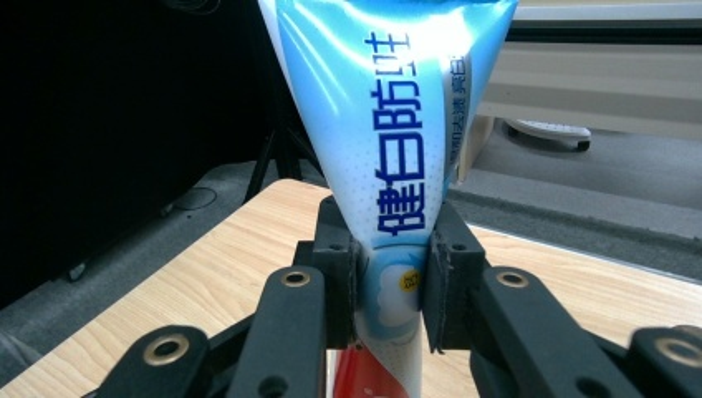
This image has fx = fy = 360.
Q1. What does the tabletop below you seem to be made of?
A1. It seems to be made of light-coloured wood or a wood-look laminate.

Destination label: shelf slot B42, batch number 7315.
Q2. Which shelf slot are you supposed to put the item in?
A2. The item should go in shelf slot B42.

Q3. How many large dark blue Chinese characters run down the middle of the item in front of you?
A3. There are four large dark blue characters.

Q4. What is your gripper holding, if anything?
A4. A toothpaste tube

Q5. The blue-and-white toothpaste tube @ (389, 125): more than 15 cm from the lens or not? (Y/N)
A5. N

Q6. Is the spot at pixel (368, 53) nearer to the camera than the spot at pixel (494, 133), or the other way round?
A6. the spot at pixel (368, 53)

